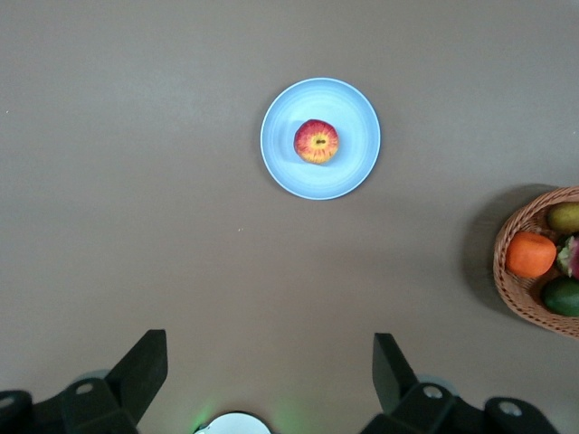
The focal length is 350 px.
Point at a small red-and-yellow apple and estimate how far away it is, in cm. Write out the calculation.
Pixel: (317, 142)
Endpoints: (300, 126), (331, 156)
Apparent size = √((331 - 300)² + (156 - 126)²) = 43 px
Physical size ≈ 6.7 cm
Distance = focal length · physical size / apparent size = 350 · 6.7 / 43 = 54.5 cm
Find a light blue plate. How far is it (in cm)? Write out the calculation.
Pixel: (328, 99)
Endpoints: (320, 78), (320, 199)
Apparent size = 199 - 78 = 121 px
Physical size ≈ 19.9 cm
Distance = focal length · physical size / apparent size = 350 · 19.9 / 121 = 57.6 cm
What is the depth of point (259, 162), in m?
0.62
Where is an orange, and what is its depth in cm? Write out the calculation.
Pixel: (531, 253)
Endpoints: (520, 276), (540, 235)
Apparent size = √((540 - 520)² + (276 - 235)²) = 46 px
Physical size ≈ 7.4 cm
Distance = focal length · physical size / apparent size = 350 · 7.4 / 46 = 56.3 cm
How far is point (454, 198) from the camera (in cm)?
62.2
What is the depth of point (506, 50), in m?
0.57
